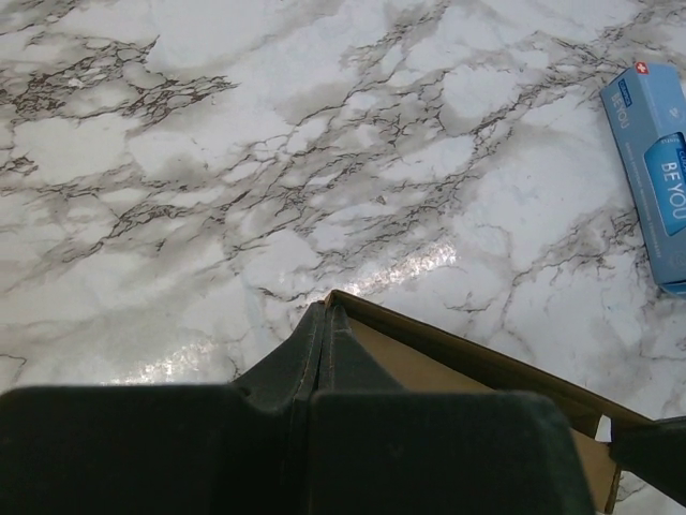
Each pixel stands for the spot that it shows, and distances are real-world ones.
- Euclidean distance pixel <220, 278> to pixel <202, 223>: 0.034 m
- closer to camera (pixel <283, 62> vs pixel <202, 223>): pixel <202, 223>
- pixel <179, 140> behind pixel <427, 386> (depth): 0.097 m
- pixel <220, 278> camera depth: 0.232 m
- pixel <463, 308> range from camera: 0.257 m
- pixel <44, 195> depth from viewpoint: 0.224 m
